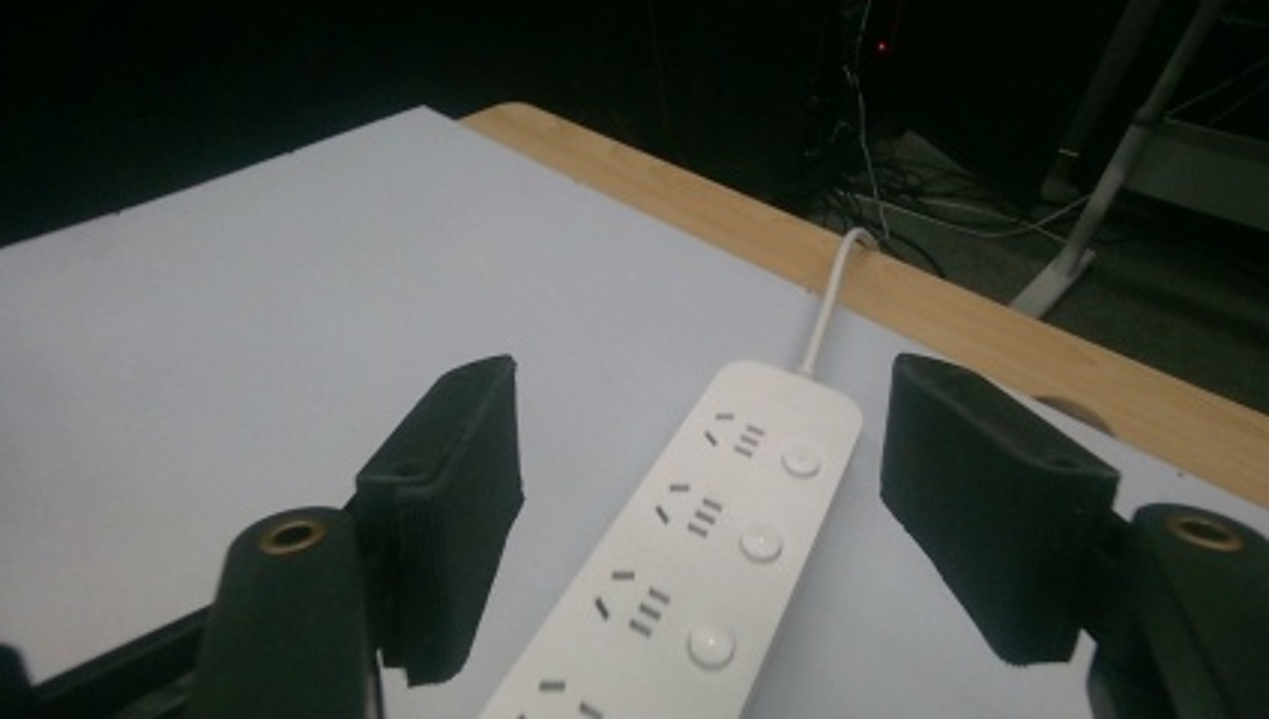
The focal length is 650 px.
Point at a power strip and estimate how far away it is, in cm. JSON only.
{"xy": [650, 645], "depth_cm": 20.5}
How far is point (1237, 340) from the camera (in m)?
1.425
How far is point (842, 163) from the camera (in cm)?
189.9
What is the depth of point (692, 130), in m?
1.533
